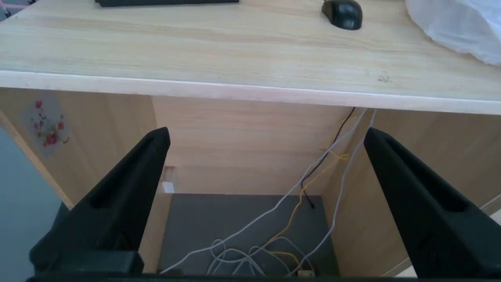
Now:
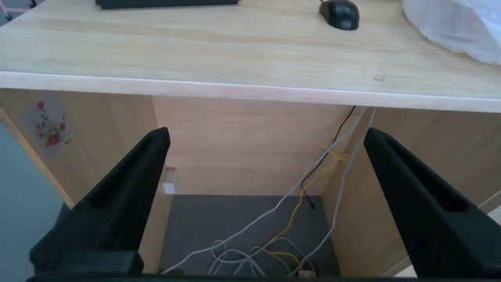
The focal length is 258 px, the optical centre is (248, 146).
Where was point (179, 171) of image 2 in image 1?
[178, 170]
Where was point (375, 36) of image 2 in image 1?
[378, 36]
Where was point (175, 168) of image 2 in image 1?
[174, 167]
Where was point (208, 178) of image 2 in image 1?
[208, 178]
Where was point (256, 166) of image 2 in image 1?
[256, 165]
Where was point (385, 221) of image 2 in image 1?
[385, 222]
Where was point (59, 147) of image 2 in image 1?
[57, 147]
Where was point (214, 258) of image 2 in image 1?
[213, 258]
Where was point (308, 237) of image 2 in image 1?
[307, 237]
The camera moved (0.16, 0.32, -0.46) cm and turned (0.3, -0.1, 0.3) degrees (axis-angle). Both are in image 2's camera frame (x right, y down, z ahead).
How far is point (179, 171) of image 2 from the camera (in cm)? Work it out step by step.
In image 1: (178, 170)
Lens distortion: small
Without the rotation = (178, 170) rotated by (-0.3, 0.1, -0.3) degrees = (179, 172)
Parallax in y = 172 - 171 = 1 px, too small to triangulate
Depth ~ 109.4 cm
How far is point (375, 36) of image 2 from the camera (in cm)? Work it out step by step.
In image 1: (378, 36)
Lens distortion: small
Without the rotation = (378, 36) rotated by (-0.3, 0.1, -0.3) degrees = (378, 37)
Parallax in x = 378 - 375 = 3 px, too small to triangulate
Depth ~ 38.6 cm
